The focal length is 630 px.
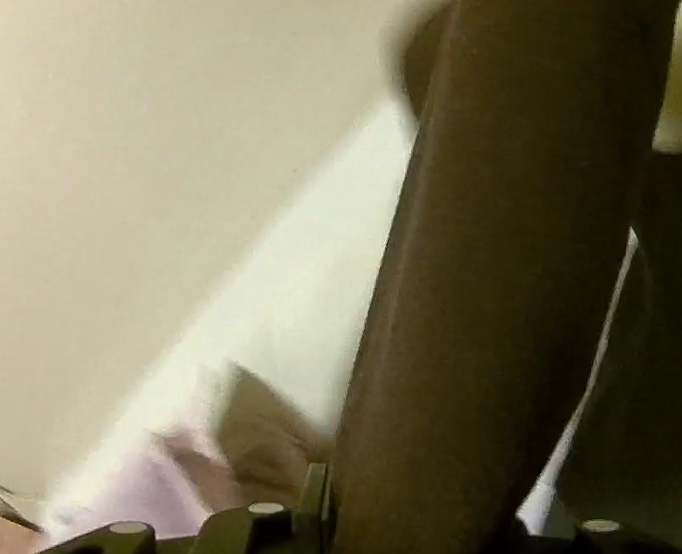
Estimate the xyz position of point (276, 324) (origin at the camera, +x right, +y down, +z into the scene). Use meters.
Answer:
(-0.062, 0.045, 0.606)

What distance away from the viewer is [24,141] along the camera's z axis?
23.58 inches

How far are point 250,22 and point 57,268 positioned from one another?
1.185 ft

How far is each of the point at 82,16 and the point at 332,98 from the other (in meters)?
0.264

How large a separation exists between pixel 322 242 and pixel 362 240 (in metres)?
0.041

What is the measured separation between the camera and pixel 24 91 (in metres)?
0.566

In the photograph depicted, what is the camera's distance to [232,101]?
0.611 m

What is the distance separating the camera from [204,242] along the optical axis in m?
0.699

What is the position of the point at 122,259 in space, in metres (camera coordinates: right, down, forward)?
(-0.252, -0.024, 0.699)

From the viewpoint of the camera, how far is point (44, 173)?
0.624 metres

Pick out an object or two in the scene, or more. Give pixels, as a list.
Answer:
- dark brown garment (510,228)

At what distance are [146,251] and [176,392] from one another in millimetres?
163

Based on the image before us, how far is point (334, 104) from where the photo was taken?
62.4 centimetres

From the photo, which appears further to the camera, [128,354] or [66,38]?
[128,354]

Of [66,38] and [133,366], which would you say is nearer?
[66,38]

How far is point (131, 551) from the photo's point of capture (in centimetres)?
8.4

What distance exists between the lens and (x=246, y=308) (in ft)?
2.066
